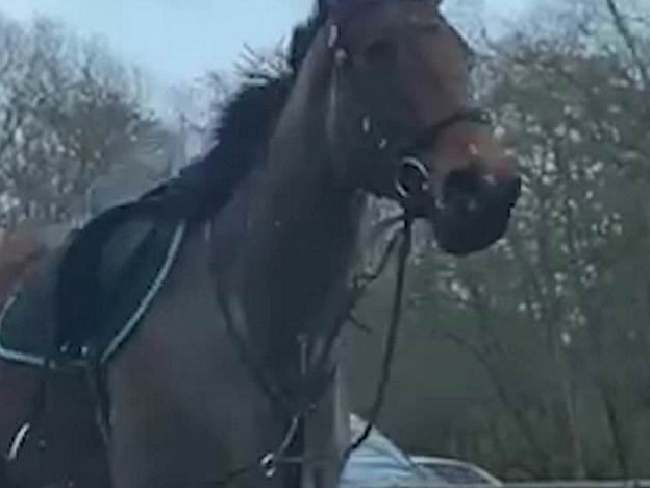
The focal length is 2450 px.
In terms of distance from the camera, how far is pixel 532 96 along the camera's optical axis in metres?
39.4

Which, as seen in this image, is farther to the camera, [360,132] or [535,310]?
[535,310]

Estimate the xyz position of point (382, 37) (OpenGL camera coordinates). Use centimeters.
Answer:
(15, 54, -634)

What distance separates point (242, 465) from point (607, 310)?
36.6 m

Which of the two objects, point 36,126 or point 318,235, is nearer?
point 318,235

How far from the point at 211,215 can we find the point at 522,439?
4280 cm

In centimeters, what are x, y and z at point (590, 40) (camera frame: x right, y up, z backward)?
(449, 345, -4148)

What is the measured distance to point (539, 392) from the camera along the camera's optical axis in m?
47.9

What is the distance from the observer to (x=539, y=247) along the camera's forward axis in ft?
141

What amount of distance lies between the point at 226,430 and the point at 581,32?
35.5m

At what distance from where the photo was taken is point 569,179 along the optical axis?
4087 cm

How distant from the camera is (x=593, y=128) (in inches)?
1565

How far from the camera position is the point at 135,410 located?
22.7 ft

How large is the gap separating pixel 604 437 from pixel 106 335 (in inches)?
1601

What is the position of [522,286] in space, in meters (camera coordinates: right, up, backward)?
(3.64, -0.78, -45.22)

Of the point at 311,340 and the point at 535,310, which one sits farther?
the point at 535,310

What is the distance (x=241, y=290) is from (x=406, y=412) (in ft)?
138

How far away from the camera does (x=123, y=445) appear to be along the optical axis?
692 centimetres

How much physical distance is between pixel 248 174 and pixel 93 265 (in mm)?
707

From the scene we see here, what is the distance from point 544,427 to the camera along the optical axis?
49.2 meters

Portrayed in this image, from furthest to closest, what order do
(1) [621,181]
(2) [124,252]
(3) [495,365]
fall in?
(3) [495,365] > (1) [621,181] > (2) [124,252]

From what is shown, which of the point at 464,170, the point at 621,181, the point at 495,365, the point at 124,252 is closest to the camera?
the point at 464,170

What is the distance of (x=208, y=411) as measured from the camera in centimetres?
673
